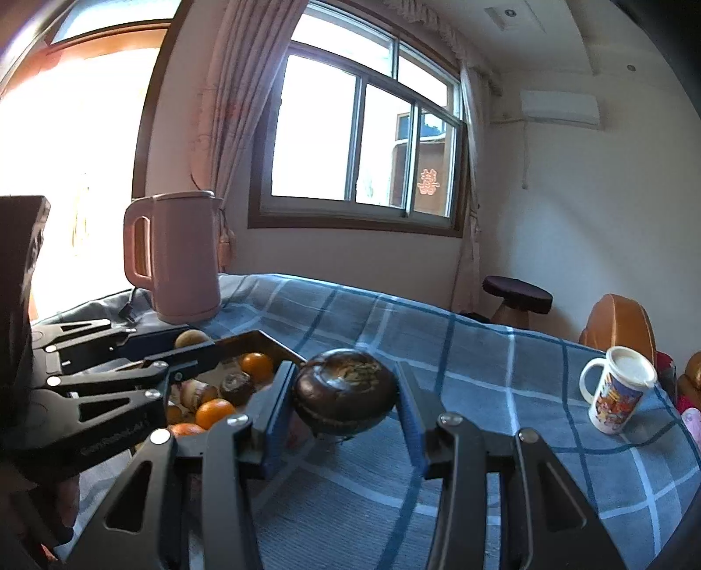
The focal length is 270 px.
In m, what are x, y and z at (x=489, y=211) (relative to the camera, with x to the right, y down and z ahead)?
(1.440, -0.863, 2.244)

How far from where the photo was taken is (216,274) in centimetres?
46.4

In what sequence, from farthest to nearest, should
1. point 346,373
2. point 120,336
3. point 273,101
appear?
1. point 273,101
2. point 120,336
3. point 346,373

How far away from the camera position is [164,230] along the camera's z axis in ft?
1.21

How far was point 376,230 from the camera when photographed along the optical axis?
5.342 feet

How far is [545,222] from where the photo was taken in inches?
70.81

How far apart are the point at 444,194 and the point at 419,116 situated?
76.7cm

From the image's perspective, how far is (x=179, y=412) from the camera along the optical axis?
21.2 cm

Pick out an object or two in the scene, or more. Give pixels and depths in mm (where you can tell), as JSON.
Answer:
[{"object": "dark purple-brown round fruit", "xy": [346, 397], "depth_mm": 93}, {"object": "bench", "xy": [482, 377], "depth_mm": 329}, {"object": "printed mug", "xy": [618, 393]}]

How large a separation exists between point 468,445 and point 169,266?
47.7 centimetres

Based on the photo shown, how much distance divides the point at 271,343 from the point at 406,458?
7.88 inches

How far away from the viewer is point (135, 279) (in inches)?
15.26

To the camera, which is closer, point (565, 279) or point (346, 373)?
point (346, 373)

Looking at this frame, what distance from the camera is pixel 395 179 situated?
5.712 feet

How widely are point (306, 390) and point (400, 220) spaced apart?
5.991ft

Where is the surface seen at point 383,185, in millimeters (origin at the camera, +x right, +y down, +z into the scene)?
(278, -778, 1695)

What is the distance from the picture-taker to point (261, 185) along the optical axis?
112.0 cm

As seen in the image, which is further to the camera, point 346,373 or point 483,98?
point 483,98
